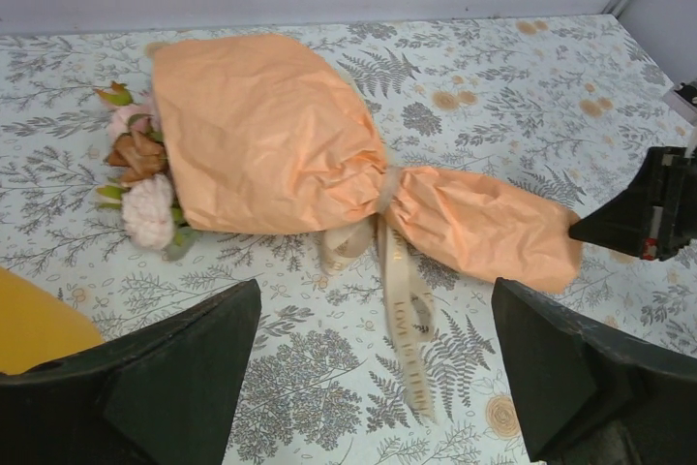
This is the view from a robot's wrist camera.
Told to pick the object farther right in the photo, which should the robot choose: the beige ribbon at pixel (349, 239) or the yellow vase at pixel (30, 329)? the beige ribbon
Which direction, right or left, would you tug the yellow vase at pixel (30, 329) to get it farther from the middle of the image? left
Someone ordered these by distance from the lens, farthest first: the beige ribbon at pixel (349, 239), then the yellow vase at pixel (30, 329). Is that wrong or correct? correct
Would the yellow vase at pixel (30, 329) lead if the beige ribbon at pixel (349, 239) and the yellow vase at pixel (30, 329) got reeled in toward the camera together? yes
